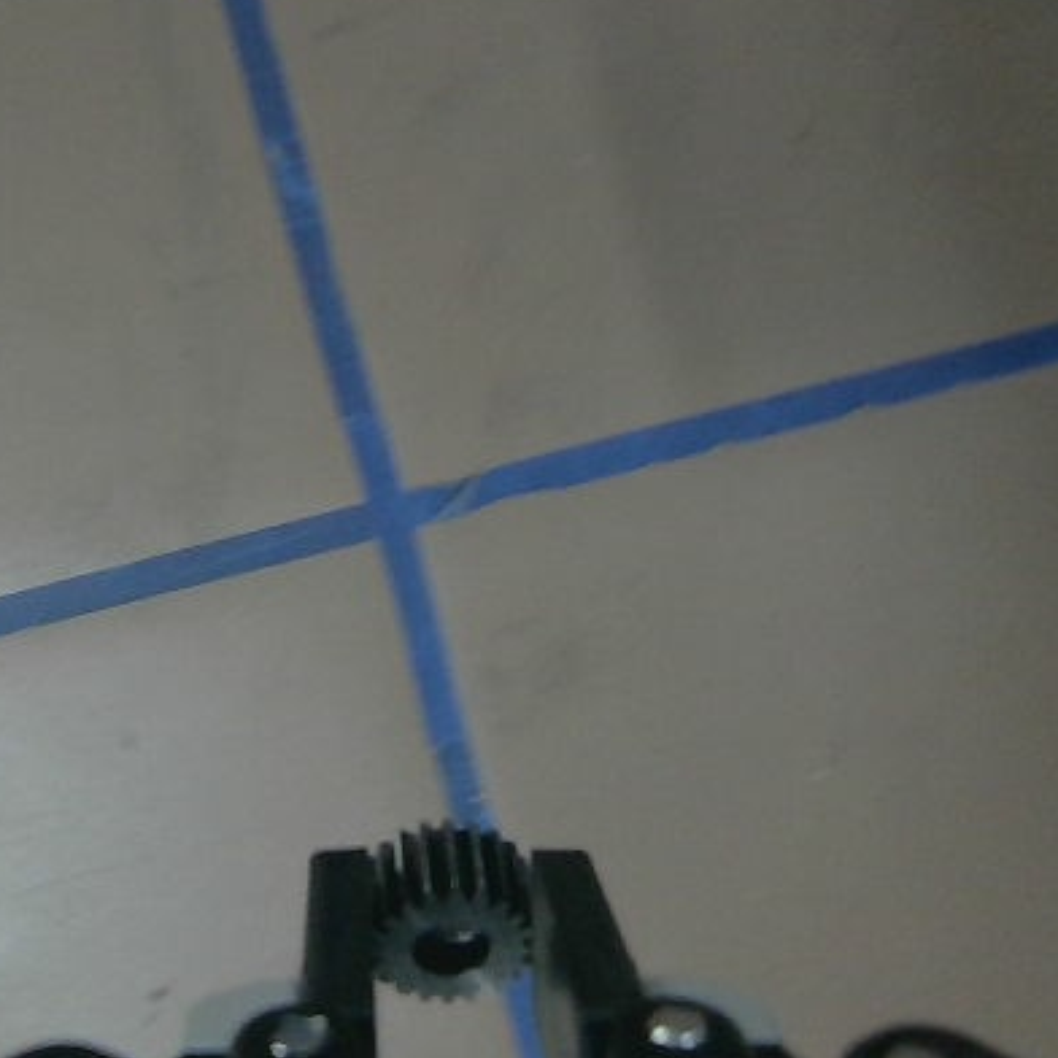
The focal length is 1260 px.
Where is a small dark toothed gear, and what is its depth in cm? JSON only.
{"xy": [449, 883], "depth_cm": 15.4}
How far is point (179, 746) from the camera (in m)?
0.326
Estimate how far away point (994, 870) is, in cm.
33.0
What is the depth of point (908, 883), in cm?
33.1
